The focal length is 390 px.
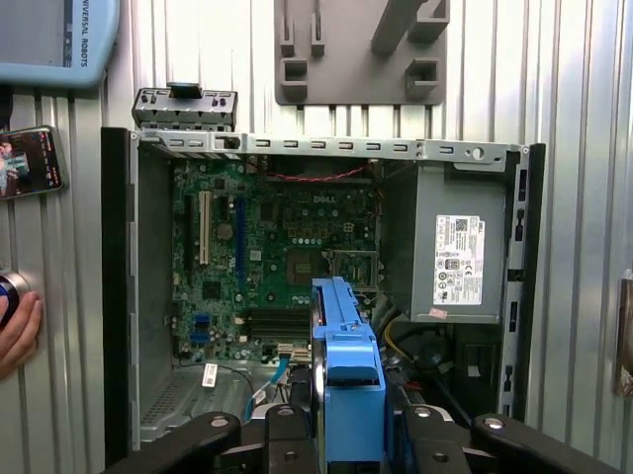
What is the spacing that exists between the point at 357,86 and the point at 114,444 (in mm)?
447

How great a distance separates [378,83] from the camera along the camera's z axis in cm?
47.4

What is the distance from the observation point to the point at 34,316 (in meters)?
0.475

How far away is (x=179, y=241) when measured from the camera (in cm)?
46.8

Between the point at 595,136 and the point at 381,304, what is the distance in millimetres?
346

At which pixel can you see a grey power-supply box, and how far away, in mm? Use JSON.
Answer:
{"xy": [457, 258], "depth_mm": 336}

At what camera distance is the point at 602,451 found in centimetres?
52.2

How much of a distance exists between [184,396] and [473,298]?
0.315 metres

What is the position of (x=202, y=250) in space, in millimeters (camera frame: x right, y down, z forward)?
(-132, 10, 454)

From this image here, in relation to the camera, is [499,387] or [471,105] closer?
[499,387]

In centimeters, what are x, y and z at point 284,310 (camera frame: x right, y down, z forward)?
(-3.9, 8.3, 47.5)

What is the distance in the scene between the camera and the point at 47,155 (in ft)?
1.515

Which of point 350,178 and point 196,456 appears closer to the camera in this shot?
point 196,456

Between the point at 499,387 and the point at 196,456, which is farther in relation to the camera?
the point at 499,387

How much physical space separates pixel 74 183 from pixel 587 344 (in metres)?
0.689

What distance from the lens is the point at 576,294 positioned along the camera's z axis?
0.505 meters

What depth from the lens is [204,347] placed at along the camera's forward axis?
0.479 metres

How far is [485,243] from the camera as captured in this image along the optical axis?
1.101ft
